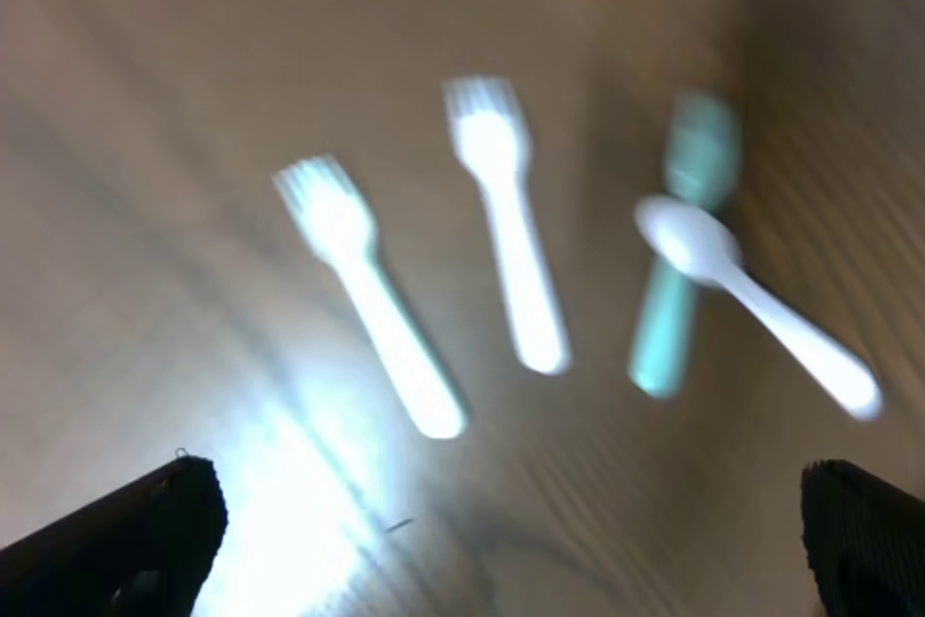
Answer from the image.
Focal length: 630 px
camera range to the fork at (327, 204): 13 inches.
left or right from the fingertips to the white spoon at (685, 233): Right.
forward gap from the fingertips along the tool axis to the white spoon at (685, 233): 9 inches.
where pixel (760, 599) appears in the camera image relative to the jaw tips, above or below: Below.
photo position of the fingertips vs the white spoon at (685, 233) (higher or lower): Lower.
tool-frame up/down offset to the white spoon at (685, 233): Down: 2 inches.
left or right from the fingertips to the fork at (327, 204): Left.
